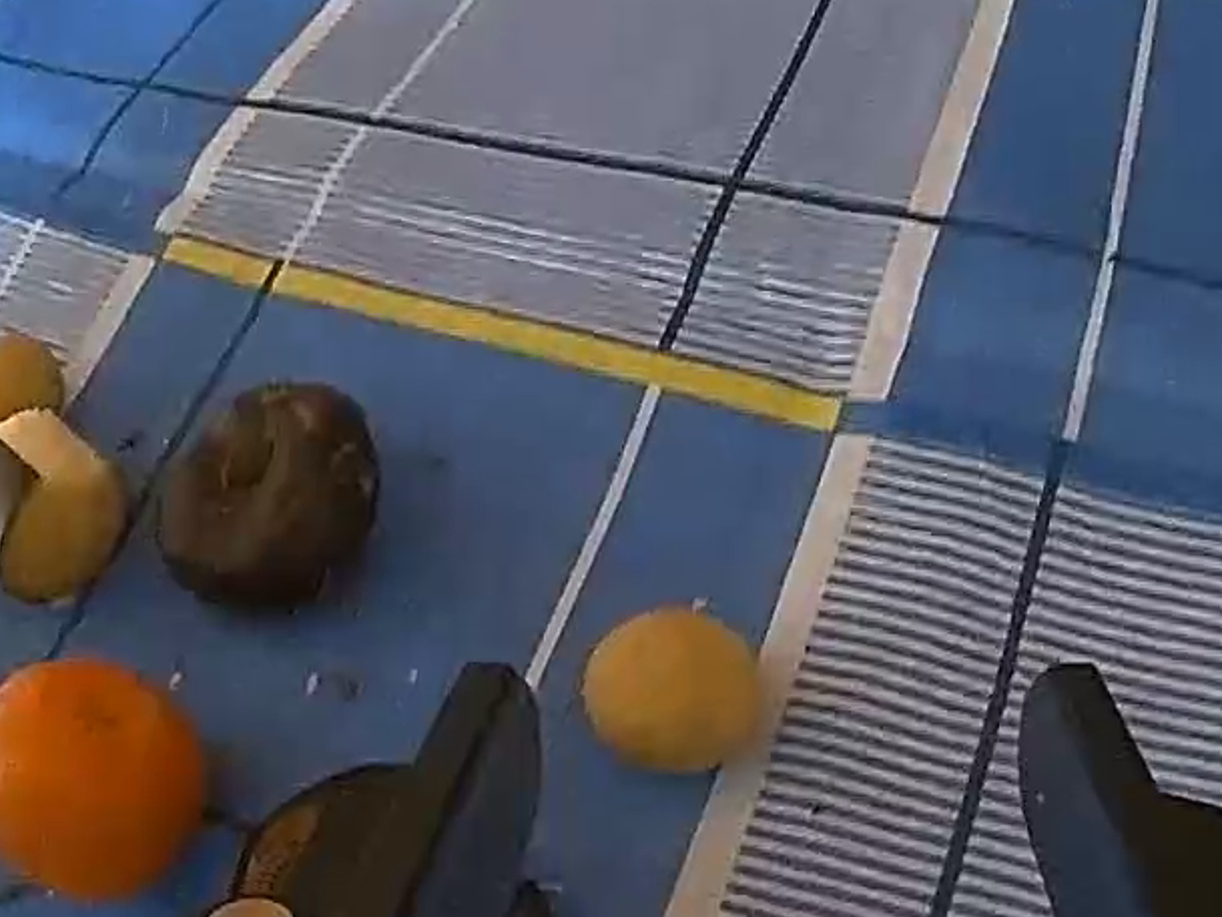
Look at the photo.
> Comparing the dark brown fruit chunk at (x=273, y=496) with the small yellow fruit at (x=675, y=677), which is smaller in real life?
small yellow fruit
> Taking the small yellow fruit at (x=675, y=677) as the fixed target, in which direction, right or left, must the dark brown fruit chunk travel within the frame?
right
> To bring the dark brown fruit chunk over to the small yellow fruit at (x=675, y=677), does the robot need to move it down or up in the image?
down
